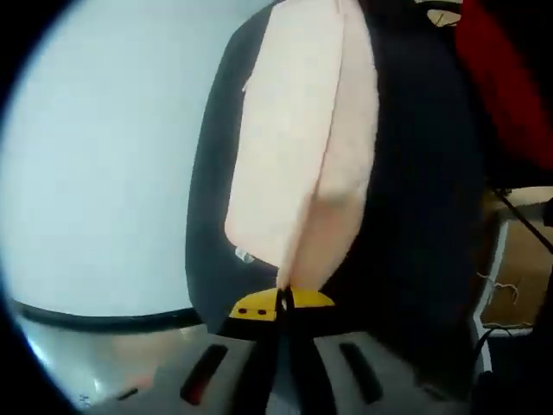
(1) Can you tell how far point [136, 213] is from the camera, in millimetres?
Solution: 442
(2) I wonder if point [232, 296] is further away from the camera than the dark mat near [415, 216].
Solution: yes
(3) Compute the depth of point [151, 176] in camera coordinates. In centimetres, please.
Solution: 46.7
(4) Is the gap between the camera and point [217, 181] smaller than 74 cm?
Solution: yes
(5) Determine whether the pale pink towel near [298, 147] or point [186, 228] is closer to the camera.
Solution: pale pink towel near [298, 147]
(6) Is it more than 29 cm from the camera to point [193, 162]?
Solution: yes
